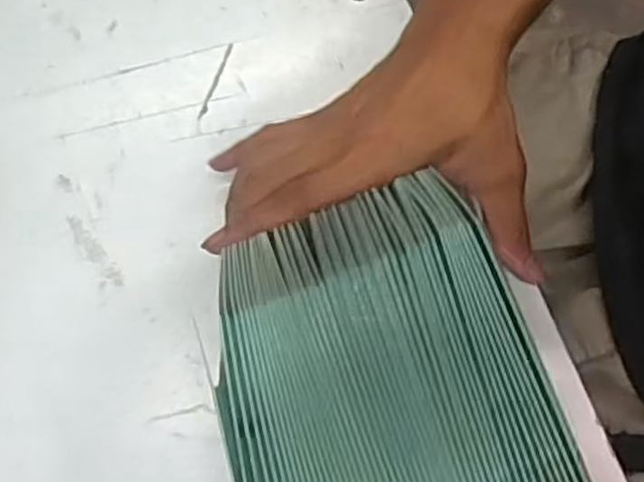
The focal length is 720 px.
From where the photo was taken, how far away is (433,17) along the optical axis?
1.138 ft

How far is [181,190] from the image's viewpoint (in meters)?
0.424

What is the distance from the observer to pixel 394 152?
325 mm

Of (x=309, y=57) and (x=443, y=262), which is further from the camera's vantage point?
(x=309, y=57)

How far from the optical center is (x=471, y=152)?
33.4cm

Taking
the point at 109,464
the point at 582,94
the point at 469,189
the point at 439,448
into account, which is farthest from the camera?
the point at 582,94

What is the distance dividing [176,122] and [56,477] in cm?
21.2

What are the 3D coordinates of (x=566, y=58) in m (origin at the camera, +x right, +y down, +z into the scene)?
(0.163, -0.123, 0.486)

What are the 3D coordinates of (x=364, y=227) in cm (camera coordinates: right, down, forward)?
(1.8, -0.6, 31.4)

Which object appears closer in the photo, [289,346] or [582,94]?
[289,346]

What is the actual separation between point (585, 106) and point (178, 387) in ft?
1.021

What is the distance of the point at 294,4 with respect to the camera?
1.460 ft

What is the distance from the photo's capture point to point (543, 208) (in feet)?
1.567

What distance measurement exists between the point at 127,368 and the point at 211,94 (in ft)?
0.554

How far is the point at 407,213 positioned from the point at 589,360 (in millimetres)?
205

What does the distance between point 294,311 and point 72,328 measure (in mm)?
165

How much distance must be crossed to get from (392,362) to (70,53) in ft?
0.933

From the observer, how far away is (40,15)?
0.443 meters

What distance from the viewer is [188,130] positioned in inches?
16.87

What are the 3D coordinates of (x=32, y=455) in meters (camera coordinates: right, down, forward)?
(-0.157, 0.116, 0.384)

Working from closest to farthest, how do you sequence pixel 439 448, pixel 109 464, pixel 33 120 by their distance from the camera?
pixel 439 448, pixel 109 464, pixel 33 120

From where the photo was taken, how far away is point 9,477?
1.256 feet
